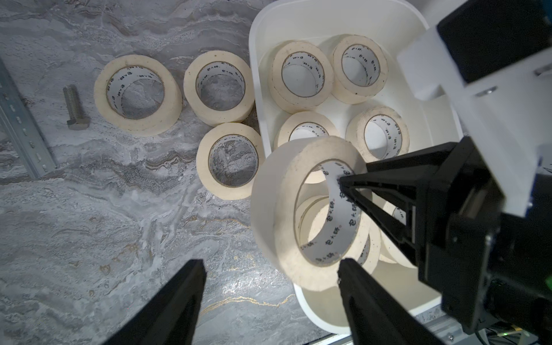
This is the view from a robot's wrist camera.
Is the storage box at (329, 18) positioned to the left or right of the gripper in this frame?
Right.
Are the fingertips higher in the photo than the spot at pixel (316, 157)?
No.
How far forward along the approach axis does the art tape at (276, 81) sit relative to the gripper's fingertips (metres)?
0.290 m.
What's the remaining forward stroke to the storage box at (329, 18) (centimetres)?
35.1 cm.
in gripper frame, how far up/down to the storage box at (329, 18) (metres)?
Up 0.147 m.
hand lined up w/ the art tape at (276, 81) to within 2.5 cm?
No.
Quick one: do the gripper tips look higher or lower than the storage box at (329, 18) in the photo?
Lower.
